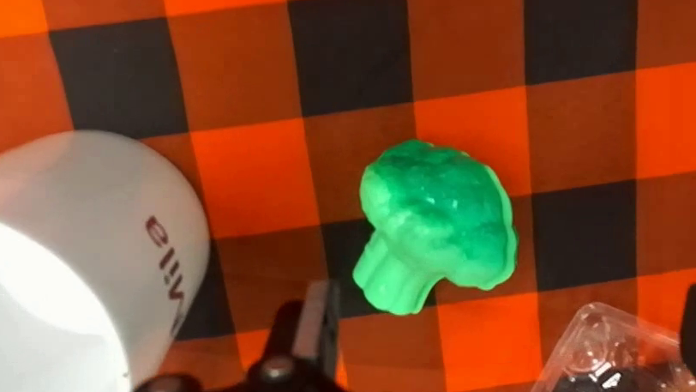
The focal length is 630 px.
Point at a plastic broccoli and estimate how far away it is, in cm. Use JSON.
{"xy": [435, 203], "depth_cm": 19.3}
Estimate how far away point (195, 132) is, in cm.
22.4
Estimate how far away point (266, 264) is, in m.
0.241
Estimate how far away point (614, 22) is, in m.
0.220
